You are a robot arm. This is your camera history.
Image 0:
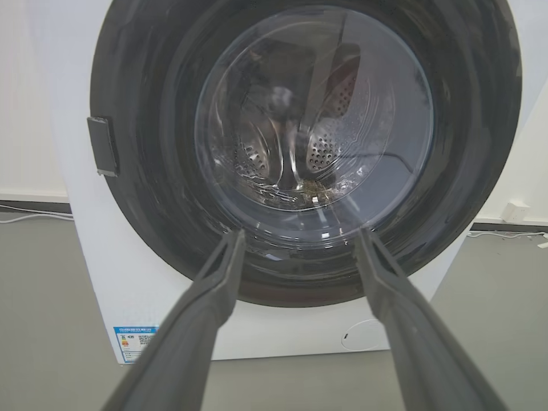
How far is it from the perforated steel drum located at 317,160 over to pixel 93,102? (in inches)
About 10.3 in.
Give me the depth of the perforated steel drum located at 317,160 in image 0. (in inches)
About 15.4 in.
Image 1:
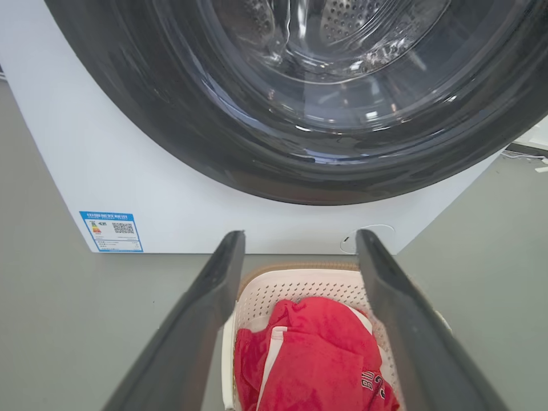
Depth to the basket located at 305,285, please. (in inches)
About 16.7 in.
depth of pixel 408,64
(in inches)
About 11.4 in.
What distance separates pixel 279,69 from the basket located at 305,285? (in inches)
About 11.9 in.
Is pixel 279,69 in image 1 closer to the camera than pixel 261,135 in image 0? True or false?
True.
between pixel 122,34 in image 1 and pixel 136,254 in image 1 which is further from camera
Pixel 136,254 in image 1.
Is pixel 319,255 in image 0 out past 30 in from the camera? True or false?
False.
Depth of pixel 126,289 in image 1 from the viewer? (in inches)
About 18.4 in.
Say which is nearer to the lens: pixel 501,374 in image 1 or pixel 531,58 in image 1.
Pixel 531,58 in image 1.
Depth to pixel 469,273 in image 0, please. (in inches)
About 32.6 in.
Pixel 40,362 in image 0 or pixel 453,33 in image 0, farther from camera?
Pixel 40,362 in image 0.
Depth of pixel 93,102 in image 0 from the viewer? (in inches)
About 10.7 in.
